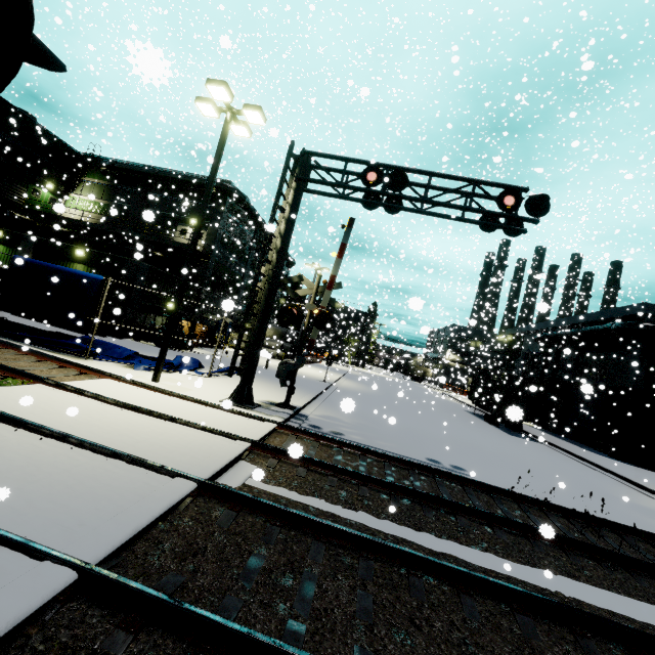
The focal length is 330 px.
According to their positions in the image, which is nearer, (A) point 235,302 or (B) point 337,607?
(B) point 337,607

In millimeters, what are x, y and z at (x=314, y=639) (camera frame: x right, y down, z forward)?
(-120, 2927, 3076)

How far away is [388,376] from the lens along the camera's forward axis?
2741 inches

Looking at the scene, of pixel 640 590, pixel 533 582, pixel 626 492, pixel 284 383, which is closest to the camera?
pixel 533 582

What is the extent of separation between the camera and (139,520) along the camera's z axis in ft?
12.5

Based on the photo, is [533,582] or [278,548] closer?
[278,548]

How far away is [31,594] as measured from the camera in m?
2.62

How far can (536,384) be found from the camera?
34.9 m

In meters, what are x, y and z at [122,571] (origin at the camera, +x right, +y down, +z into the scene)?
(-2.04, 2.43, 3.26)

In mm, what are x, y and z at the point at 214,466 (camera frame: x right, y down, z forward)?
(-1977, 2425, 5727)

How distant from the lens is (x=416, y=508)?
21.6 feet

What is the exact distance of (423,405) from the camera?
27.6 m

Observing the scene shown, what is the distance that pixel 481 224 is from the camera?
10.8 m

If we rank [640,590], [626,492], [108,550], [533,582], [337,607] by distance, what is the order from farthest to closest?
[626,492] > [640,590] > [533,582] > [337,607] > [108,550]

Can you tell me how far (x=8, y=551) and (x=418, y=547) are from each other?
517 centimetres

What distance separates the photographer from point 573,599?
16.3ft

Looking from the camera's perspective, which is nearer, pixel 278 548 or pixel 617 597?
pixel 278 548

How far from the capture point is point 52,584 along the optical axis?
2.74 m

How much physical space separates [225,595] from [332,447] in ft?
19.8

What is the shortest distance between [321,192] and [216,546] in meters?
10.7

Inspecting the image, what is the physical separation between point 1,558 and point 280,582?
262 centimetres

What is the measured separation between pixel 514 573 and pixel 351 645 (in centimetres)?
366

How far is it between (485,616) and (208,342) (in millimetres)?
28423
